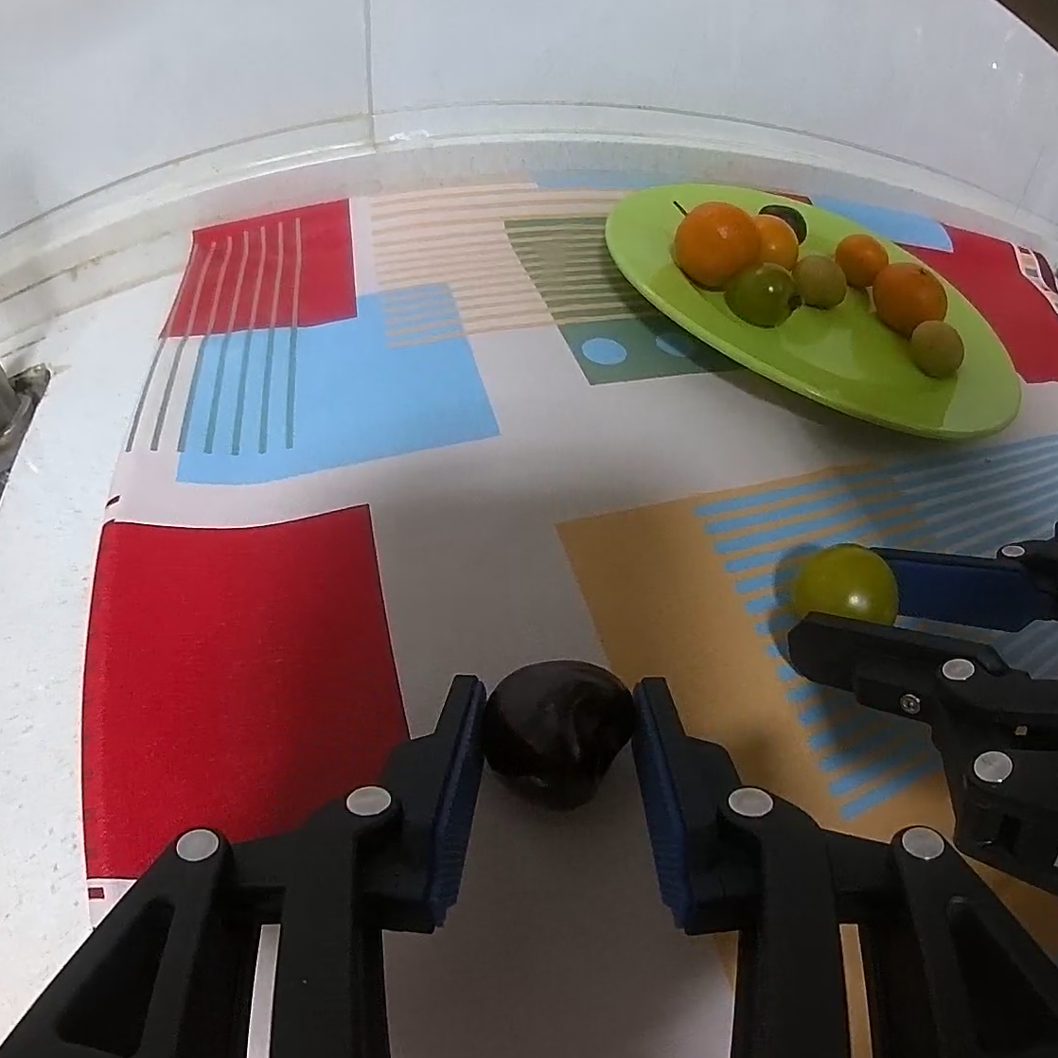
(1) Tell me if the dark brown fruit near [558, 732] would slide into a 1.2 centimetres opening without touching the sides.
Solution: nope
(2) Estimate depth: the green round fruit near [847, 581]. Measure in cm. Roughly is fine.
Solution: The depth is 13 centimetres.
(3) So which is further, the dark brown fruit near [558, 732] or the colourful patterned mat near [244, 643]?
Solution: I'd go with the colourful patterned mat.
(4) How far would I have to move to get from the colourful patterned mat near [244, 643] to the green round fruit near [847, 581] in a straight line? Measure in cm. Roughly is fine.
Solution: Estimated: 15 centimetres.
